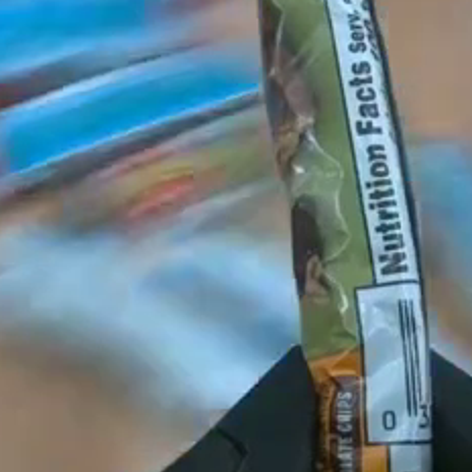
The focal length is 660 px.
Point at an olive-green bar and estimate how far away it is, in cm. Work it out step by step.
Position in the image: (344, 194)
Edges: (294, 258), (418, 244)
Apparent size = √((418 − 294)² + (258 − 244)²) = 125 px
Physical size ≈ 1.6 cm
Distance = focal length × physical size ÷ apparent size = 660 × 1.6 ÷ 125 = 8.4 cm
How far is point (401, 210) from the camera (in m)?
0.084
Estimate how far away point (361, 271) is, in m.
0.081
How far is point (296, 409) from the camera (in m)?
0.080
